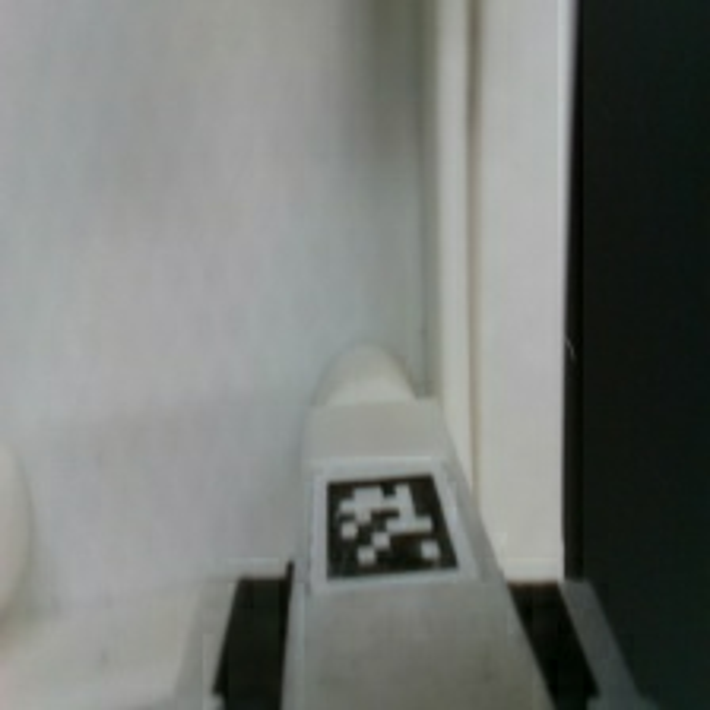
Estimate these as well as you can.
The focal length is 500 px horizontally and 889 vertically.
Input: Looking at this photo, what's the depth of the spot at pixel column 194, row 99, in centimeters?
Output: Estimated at 13.7 centimeters.
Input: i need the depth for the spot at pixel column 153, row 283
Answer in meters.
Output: The spot at pixel column 153, row 283 sits about 0.142 meters away.
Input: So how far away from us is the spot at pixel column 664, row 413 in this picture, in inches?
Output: Somewhere near 6.0 inches.
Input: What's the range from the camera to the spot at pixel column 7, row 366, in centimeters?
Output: The depth is 14.3 centimeters.
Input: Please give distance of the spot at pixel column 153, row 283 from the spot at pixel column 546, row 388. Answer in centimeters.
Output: Approximately 10.7 centimeters.
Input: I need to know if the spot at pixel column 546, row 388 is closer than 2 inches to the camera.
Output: No
